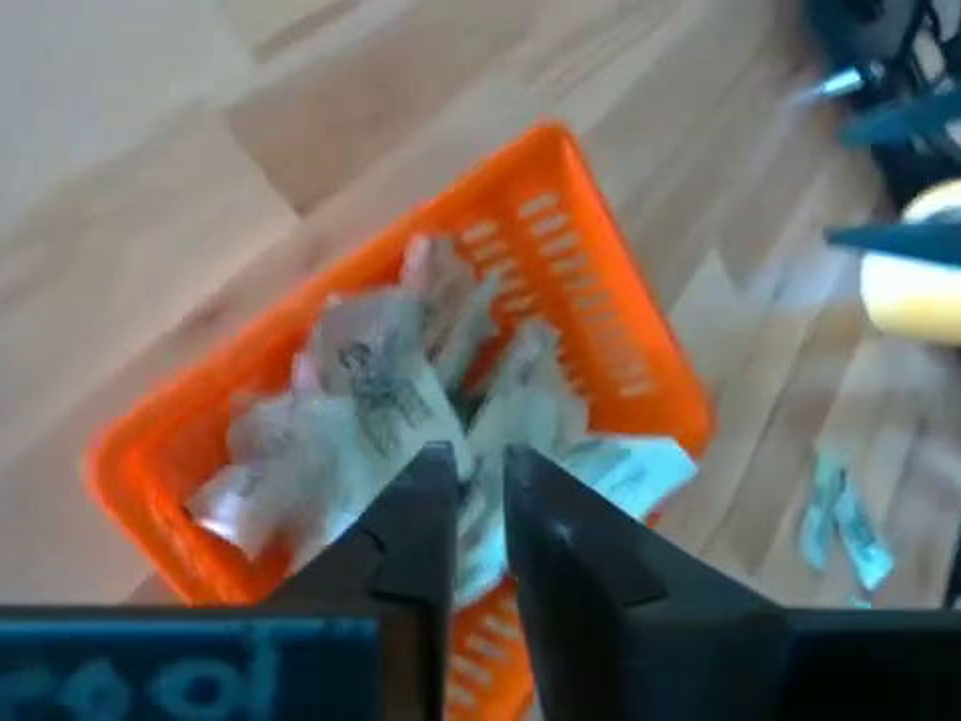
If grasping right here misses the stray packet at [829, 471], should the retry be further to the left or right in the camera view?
Right
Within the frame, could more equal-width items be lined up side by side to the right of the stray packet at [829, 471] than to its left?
No
